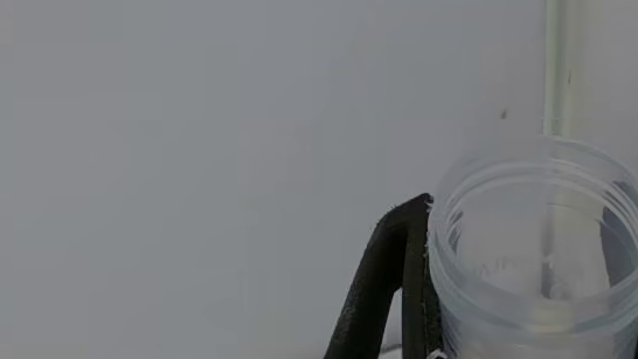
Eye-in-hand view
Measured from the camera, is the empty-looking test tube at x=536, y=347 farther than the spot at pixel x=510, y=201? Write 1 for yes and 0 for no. 0
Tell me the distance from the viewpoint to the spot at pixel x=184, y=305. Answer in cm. 33.2
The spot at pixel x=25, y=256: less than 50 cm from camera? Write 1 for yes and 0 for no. 1
